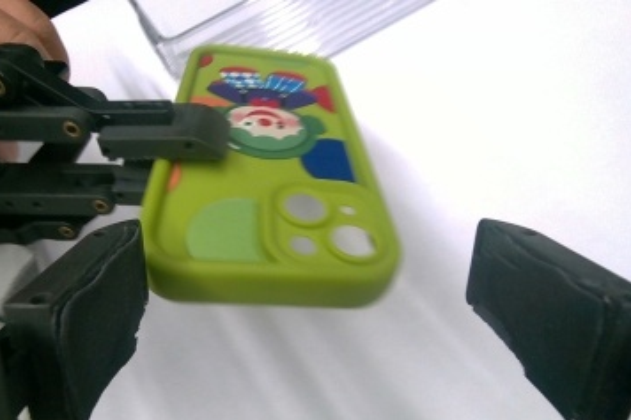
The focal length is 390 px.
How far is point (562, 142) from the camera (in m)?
0.24
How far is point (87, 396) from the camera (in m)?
0.06
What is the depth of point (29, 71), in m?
0.12
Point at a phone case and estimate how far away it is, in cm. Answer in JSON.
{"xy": [268, 233], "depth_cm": 11.9}
